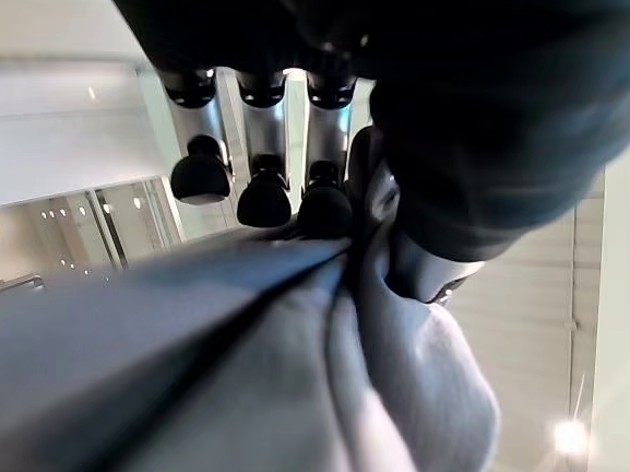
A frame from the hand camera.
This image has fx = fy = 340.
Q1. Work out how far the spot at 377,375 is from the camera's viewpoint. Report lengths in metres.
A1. Estimated at 0.095m.

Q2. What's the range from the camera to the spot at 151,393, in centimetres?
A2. Roughly 6.5cm from the viewpoint.

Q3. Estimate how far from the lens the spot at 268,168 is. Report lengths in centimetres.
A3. Maybe 14.5cm.

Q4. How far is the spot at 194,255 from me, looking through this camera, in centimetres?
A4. The camera is 9.0cm from the spot at 194,255.

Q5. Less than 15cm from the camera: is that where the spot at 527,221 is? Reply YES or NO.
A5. YES

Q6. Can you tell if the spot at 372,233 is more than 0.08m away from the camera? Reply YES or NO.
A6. YES

